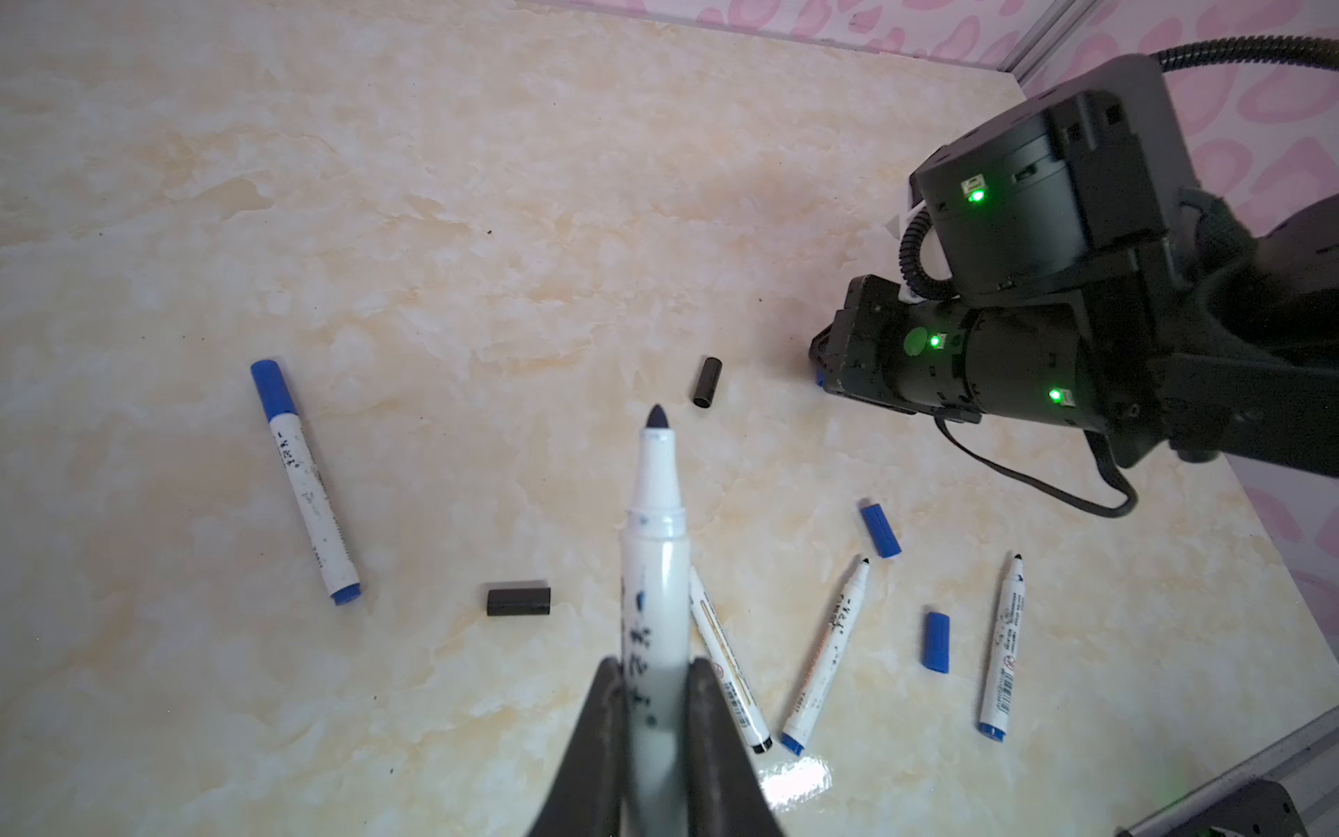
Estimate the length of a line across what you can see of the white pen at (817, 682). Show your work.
True span ≈ 12.2 cm
Opposite edges: (790, 749), (868, 559)
Apparent span = √((868 − 790)² + (749 − 559)²) = 205 px
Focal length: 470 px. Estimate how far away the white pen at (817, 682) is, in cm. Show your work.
Distance from the camera = focal length × true span ÷ apparent span = 470 × 12.2 ÷ 205 = 28.0 cm
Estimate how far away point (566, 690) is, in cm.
26.0
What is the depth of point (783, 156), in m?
0.454
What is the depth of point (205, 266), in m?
0.288
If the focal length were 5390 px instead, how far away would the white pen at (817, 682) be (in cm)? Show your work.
Distance from the camera = focal length × true span ÷ apparent span = 5390 × 12.2 ÷ 205 = 320.8 cm
